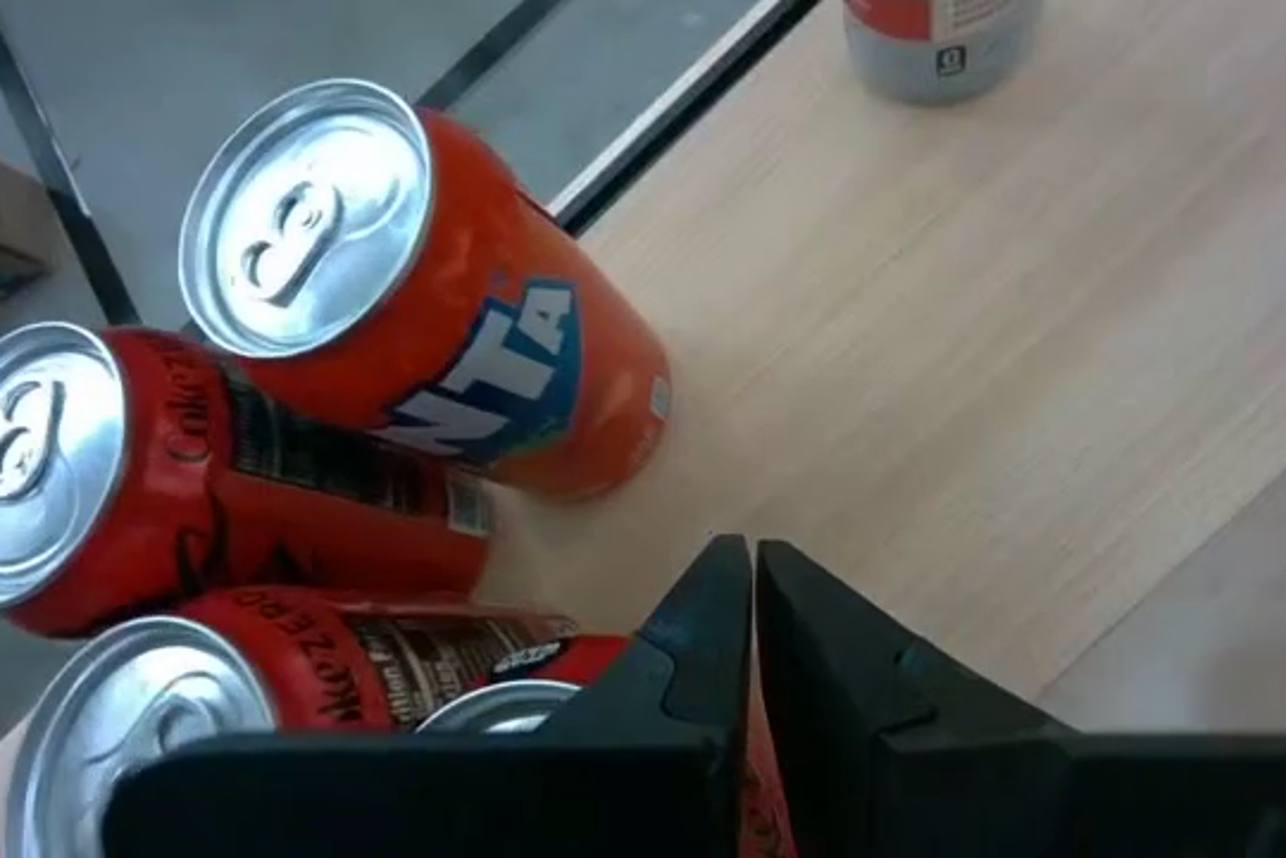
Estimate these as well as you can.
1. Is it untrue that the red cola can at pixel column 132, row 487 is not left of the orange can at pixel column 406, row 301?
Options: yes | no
yes
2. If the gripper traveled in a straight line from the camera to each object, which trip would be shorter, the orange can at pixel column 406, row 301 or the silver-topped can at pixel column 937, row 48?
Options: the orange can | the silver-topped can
the orange can
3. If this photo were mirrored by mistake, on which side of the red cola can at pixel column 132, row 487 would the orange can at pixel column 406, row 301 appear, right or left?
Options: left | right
left
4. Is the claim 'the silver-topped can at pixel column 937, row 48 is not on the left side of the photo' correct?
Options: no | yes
yes
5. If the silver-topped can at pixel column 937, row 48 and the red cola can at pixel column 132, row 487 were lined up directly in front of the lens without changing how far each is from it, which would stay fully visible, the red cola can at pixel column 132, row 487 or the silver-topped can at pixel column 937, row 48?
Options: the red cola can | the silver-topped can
the red cola can
